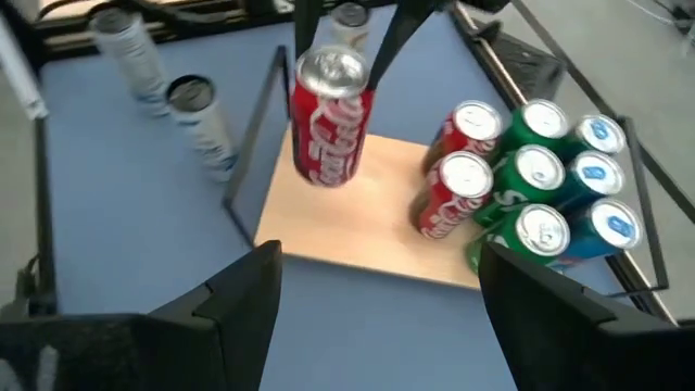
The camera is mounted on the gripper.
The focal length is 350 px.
How far is the point at (623, 27) from where the picture was taken (centimetres)? Roughly is fine.
Roughly 211 centimetres from the viewpoint.
Between the point at (534, 224) and the point at (51, 257), what's the distance (centimetres)? Roughly is fine.
That's roughly 56 centimetres.
What is the depth value of the point at (487, 34) (centimetres)? Roughly is fine.
Looks like 67 centimetres.
How far is the point at (115, 268) from the point at (487, 34) (centimetres)? Roughly is fine.
~73 centimetres
How far off is the point at (182, 199) from whoever took this picture (centimetres)? Roughly is fine.
49 centimetres from the camera.
